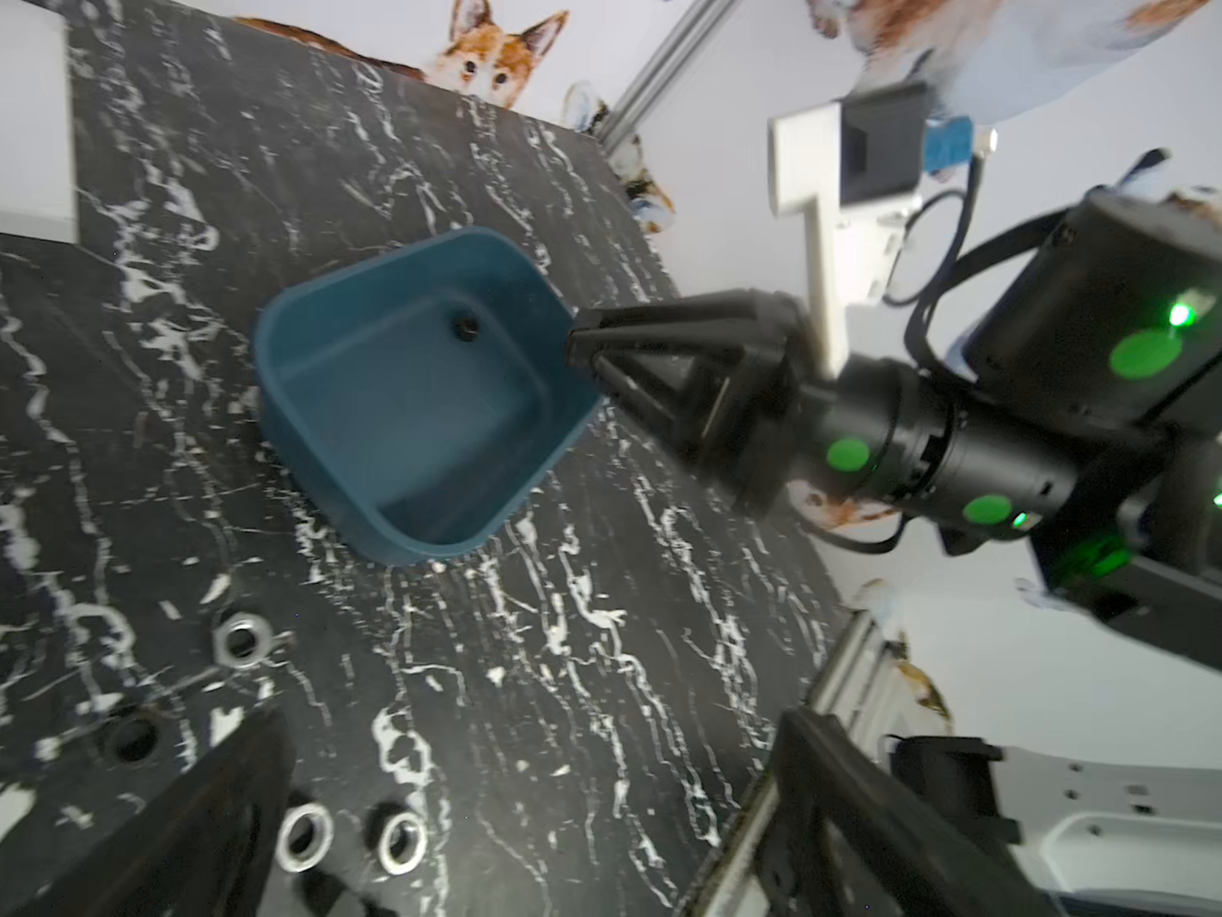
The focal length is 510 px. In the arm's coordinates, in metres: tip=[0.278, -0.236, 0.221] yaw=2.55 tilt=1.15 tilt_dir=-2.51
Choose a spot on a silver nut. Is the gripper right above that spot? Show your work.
Silver nut: pixel (305, 832)
Going straight down, the gripper lands at: (267, 771)
Offset right in the image ~ 0.022 m
Offset up in the image ~ -0.022 m
Image right, in the arm's axes = (cos(yaw), sin(yaw)) = (cos(2.55), sin(2.55)) = (-0.830, 0.558)
Image up, in the arm's axes = (-sin(yaw), cos(yaw)) = (-0.558, -0.830)
Move = offset right * image right + offset up * image up = 0.022 * (-0.830, 0.558) + (-0.022) * (-0.558, -0.830) = (-0.006, 0.031) m
Target = tip + move = (0.278, -0.236) + (-0.006, 0.031) = (0.272, -0.205) m
Length of the move = sqrt((-0.006)**2 + 0.031**2) = 0.032 m
Lined up (within 0.02 m)? 0.032 >= 0.02, so no
